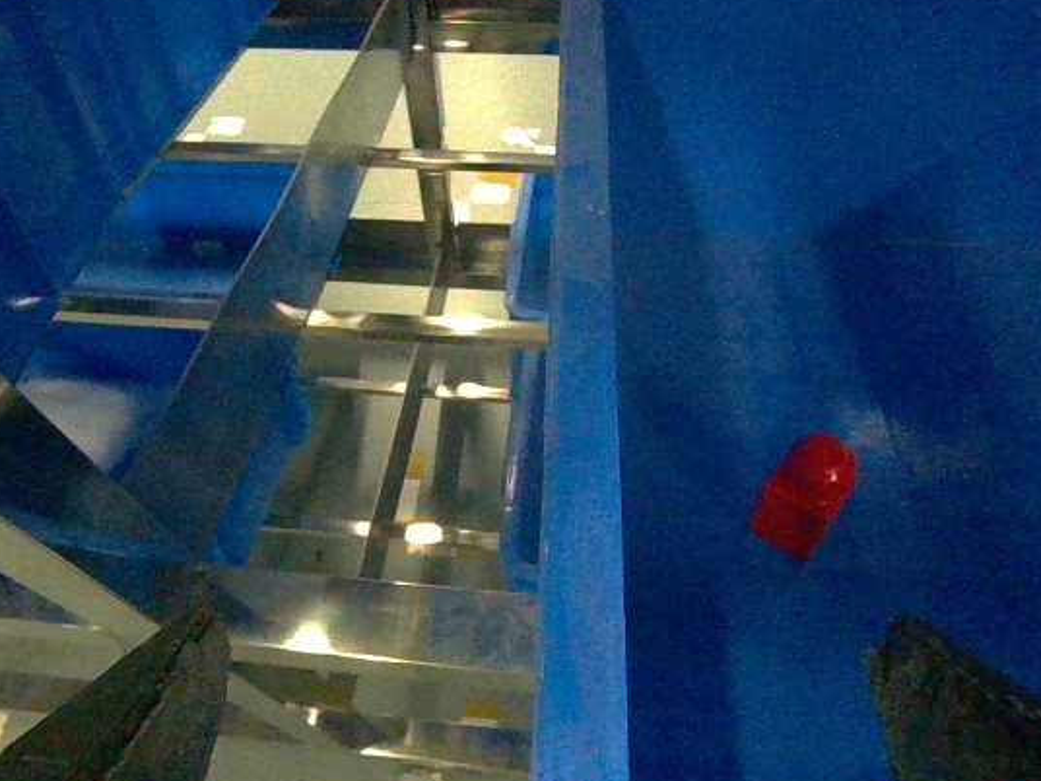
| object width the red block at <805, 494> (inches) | 1.2 |
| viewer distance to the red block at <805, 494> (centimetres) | 33.1 |
